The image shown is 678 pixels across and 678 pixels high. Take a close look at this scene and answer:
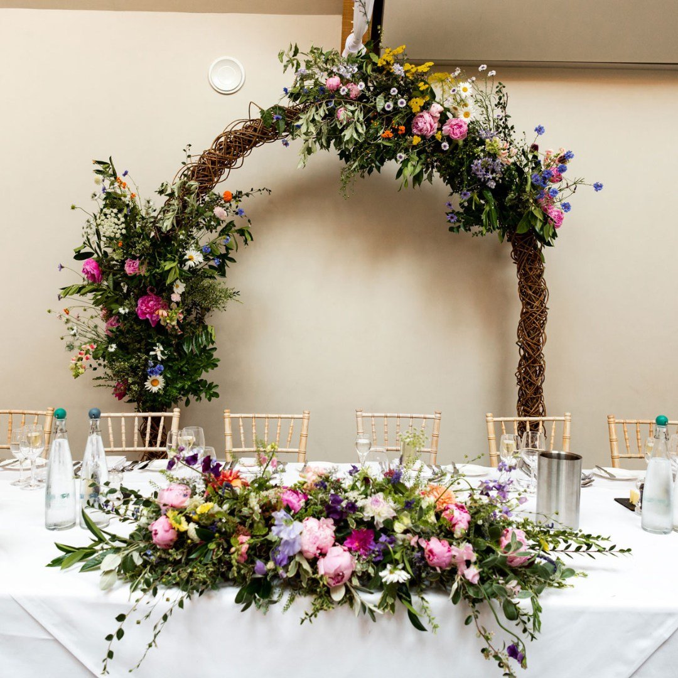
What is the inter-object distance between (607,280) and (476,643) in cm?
262

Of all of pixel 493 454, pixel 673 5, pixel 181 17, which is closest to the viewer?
pixel 493 454

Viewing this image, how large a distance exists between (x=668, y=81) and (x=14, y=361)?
408 cm

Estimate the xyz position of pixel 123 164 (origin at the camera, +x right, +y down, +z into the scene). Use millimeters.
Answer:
(-1229, -1000, 2965)

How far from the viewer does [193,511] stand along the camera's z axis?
0.97 m

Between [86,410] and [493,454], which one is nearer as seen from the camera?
[493,454]

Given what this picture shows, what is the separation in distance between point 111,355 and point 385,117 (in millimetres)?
1717

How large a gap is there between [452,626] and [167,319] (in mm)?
1866

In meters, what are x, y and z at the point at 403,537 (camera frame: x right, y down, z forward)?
(0.12, 0.36, 0.94)

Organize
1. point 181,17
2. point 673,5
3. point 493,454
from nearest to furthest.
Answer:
1. point 493,454
2. point 673,5
3. point 181,17

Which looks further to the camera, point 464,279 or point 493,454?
point 464,279

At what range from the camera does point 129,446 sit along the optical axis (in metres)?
2.99

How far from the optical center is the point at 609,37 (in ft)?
8.79

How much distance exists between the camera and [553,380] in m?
3.02

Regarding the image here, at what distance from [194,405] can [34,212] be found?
1423 millimetres

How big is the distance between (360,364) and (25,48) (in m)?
2.61

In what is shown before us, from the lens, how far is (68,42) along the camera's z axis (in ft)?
9.65

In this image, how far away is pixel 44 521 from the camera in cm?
129

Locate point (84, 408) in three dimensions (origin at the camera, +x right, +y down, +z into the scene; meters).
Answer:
(-1.46, 0.40, 2.98)

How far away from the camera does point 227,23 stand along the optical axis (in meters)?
2.96

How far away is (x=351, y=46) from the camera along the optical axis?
2568mm

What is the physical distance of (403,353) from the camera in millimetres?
3012

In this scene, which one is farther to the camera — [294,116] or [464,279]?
[464,279]
